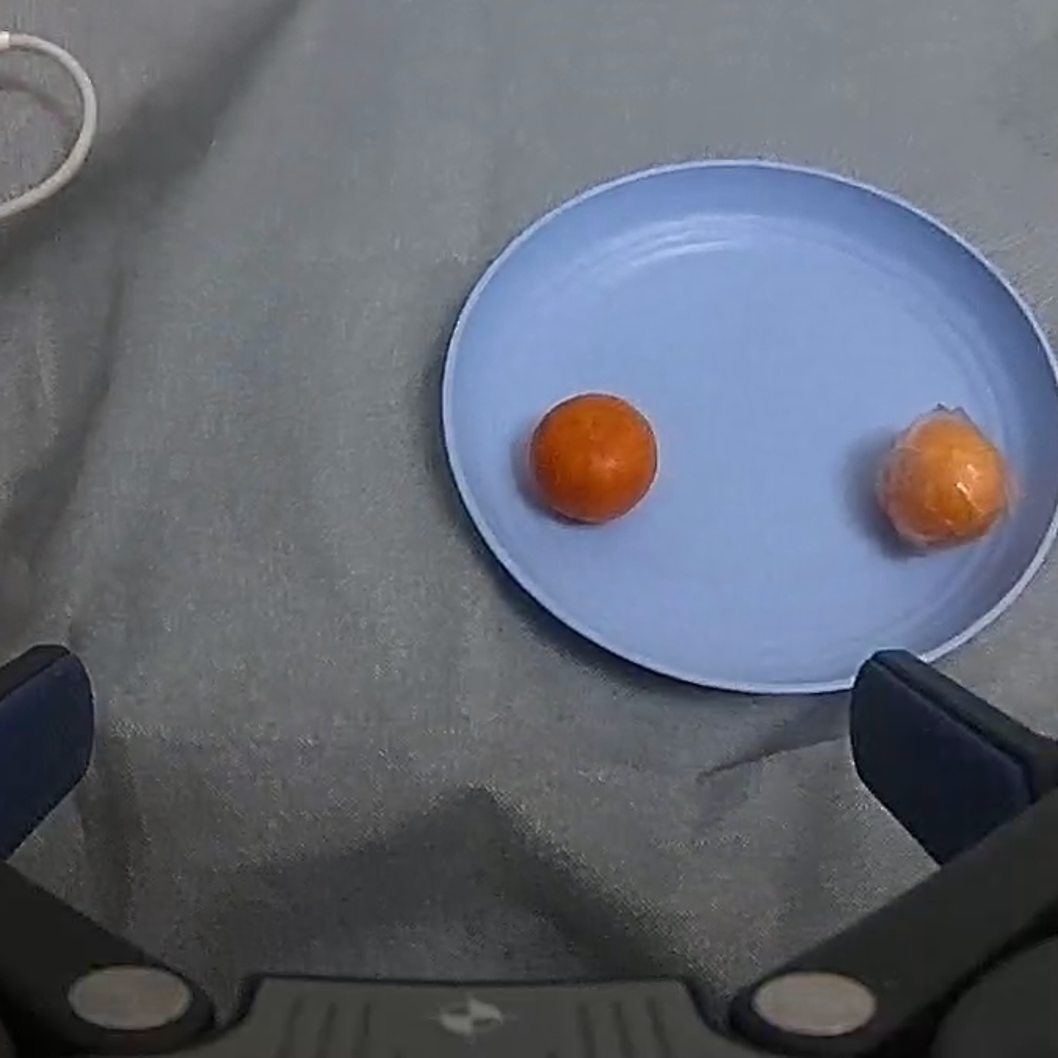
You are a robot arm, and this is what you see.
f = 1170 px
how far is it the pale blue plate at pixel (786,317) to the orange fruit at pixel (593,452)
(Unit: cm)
10.0 cm
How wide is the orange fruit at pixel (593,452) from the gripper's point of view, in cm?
3.8 cm
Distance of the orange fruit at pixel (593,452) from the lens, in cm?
34.5 cm
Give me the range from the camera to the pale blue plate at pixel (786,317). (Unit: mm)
398 mm
